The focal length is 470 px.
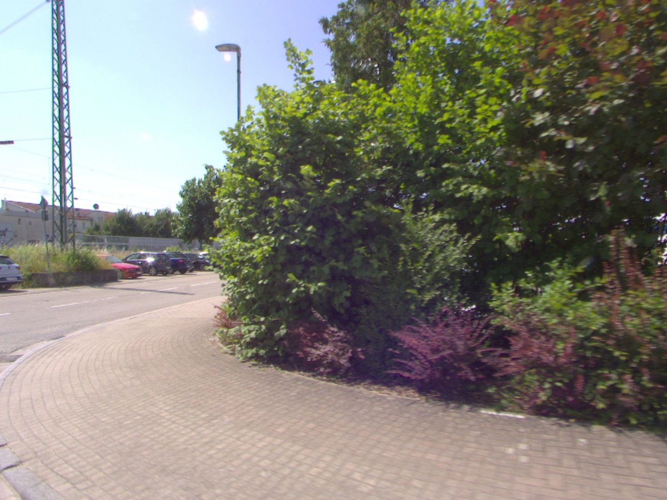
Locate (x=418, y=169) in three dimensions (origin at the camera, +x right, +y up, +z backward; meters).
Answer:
(1.17, 1.06, -6.39)

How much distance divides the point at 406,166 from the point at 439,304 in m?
2.78

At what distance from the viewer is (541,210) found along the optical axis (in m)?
5.16

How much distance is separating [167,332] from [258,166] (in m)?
4.23

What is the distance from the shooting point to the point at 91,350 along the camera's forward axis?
7.28 meters

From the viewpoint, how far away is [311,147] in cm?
569

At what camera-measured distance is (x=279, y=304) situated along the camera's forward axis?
6525mm

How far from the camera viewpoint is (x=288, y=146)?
5.84 meters

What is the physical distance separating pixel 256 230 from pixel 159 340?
308cm

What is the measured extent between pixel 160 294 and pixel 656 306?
16779 millimetres

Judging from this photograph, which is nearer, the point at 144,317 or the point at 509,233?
the point at 509,233

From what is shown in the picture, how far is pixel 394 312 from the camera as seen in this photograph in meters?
5.28

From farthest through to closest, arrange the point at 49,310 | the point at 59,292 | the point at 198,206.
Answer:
the point at 198,206
the point at 59,292
the point at 49,310

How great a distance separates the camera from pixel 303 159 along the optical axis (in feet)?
19.4

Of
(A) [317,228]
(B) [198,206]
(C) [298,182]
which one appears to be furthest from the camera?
(B) [198,206]

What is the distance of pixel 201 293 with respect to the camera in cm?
1854

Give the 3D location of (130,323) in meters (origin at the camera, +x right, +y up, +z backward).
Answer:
(-4.53, -1.58, -10.32)

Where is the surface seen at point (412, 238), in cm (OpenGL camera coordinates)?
(90, 12, -530)

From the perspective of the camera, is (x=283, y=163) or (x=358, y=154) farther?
(x=358, y=154)

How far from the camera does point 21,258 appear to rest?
20704mm

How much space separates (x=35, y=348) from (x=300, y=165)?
17.7ft

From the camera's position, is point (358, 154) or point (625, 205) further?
point (358, 154)

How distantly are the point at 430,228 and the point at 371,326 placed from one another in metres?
1.31
